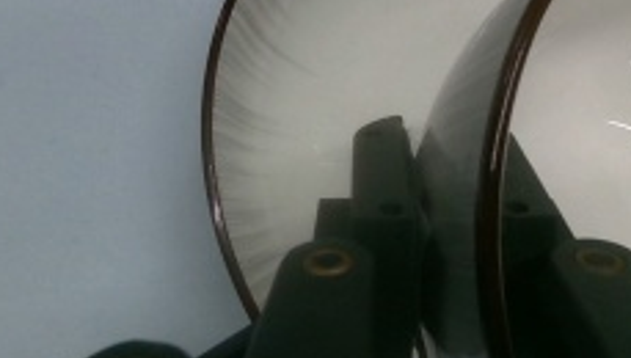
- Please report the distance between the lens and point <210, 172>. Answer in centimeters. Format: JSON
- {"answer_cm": 12.4}
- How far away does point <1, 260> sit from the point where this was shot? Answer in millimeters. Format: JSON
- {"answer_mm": 139}
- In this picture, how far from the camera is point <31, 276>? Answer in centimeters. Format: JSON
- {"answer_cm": 14.0}
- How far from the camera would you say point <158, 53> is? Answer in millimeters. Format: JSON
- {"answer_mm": 158}
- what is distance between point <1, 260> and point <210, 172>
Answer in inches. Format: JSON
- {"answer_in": 2.1}
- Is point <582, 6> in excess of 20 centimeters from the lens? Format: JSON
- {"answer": false}
